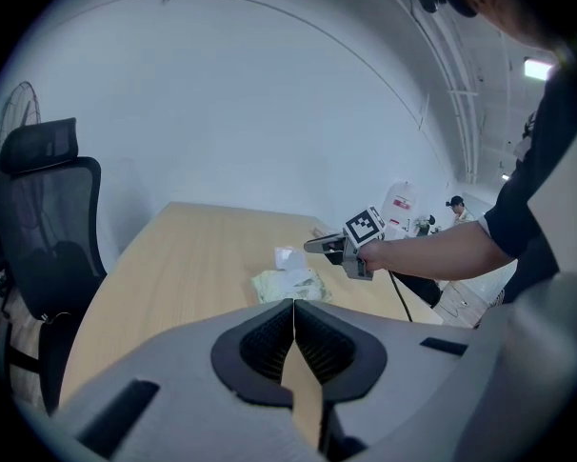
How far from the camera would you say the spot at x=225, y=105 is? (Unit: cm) 58.9 cm.
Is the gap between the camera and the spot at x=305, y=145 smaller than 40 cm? No.
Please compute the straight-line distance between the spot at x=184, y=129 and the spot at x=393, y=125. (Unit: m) 1.734 m.
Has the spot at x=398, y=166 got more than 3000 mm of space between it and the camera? No.
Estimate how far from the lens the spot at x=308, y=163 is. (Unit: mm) 926 mm.
